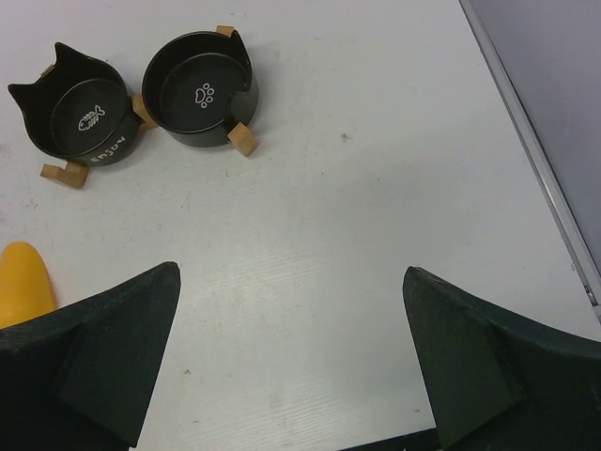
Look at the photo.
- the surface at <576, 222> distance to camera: 16.1 inches
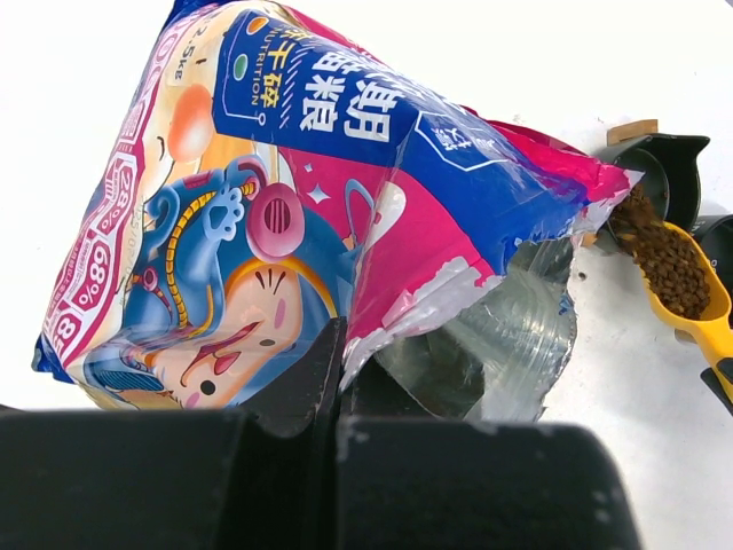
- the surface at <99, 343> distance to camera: 8.3 inches
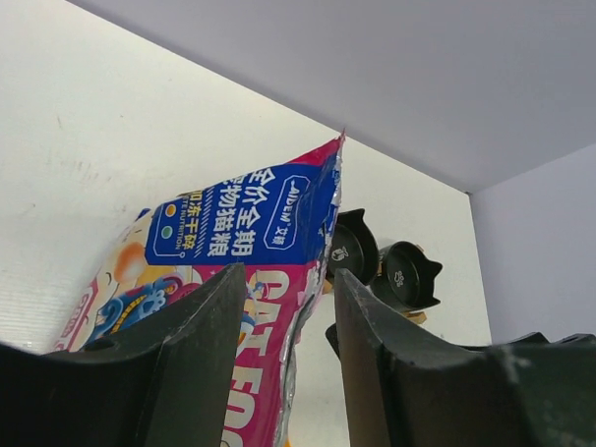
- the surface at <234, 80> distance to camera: 26.5 inches
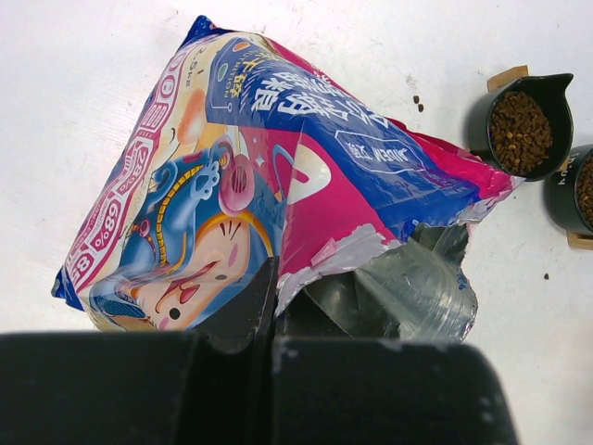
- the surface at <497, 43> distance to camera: 19.1 inches
